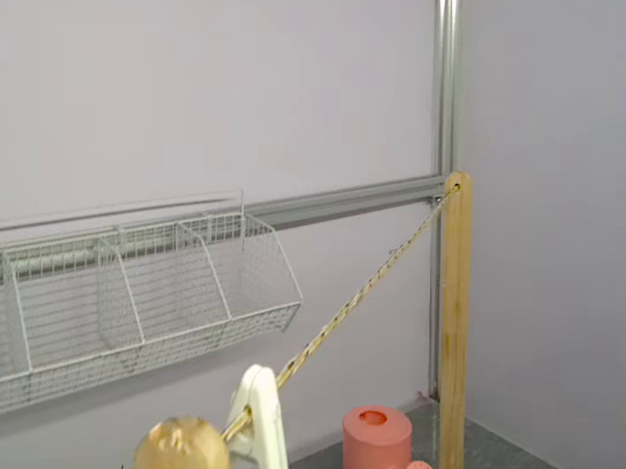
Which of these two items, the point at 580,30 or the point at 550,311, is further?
the point at 550,311

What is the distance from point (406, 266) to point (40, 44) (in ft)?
2.297

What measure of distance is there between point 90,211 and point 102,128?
0.329 ft

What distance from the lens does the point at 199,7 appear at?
755 millimetres

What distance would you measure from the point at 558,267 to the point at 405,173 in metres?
0.276

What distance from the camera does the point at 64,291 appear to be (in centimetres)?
71.6

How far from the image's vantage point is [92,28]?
2.224 ft

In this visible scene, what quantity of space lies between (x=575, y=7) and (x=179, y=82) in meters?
0.585

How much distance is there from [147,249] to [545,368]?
0.651m

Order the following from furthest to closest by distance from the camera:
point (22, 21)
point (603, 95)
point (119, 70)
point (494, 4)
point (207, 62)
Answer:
1. point (494, 4)
2. point (603, 95)
3. point (207, 62)
4. point (119, 70)
5. point (22, 21)

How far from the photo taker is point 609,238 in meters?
0.874

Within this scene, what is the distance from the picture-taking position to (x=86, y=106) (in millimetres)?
689

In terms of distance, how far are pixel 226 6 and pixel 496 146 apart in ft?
1.640

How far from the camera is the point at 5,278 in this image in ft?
2.144

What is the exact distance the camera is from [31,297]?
2.279ft

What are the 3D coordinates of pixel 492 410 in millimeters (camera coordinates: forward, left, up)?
(1071, -307, -281)

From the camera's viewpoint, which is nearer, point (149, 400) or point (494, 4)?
point (149, 400)

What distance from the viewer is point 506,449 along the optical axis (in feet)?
3.283

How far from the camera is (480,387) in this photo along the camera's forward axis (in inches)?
42.72

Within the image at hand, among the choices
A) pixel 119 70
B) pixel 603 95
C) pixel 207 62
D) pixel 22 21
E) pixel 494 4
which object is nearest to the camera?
pixel 22 21

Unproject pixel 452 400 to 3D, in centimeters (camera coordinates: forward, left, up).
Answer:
(67.5, -15.1, -16.8)

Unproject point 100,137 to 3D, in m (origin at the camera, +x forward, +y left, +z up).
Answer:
(0.707, 0.270, 0.117)

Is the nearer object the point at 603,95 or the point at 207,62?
the point at 207,62
